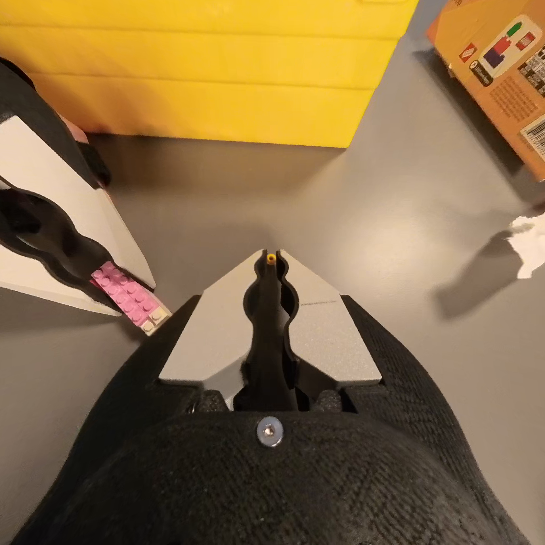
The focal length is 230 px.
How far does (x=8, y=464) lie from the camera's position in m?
0.123

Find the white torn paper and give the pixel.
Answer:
(528, 250)

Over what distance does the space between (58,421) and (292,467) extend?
158mm

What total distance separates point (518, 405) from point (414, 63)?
12.07 inches

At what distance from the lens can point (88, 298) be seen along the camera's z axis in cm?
13.0

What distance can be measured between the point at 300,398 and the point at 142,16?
22.6 centimetres

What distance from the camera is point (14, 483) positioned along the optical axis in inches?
4.72

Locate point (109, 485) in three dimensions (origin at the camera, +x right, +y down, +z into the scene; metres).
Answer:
(-0.031, 0.040, 0.043)

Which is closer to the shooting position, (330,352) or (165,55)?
(330,352)

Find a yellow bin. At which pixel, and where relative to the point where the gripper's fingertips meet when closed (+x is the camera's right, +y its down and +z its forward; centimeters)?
[206, 73], offset (-4.2, -11.4, -0.7)

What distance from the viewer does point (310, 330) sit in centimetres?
8.0

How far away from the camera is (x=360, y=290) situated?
0.502 ft

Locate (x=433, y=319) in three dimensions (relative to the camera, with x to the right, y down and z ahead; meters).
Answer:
(0.103, 0.030, 0.145)

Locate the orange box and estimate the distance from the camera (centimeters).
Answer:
(501,88), 18.1 centimeters

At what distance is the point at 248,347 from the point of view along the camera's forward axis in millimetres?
74

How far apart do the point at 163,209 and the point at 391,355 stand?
180mm

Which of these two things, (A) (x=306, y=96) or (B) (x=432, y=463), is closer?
(B) (x=432, y=463)

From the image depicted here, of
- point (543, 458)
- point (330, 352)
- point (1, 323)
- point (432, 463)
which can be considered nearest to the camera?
point (432, 463)

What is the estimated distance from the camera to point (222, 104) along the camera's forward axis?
0.167 metres

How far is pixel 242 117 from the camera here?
6.93 inches
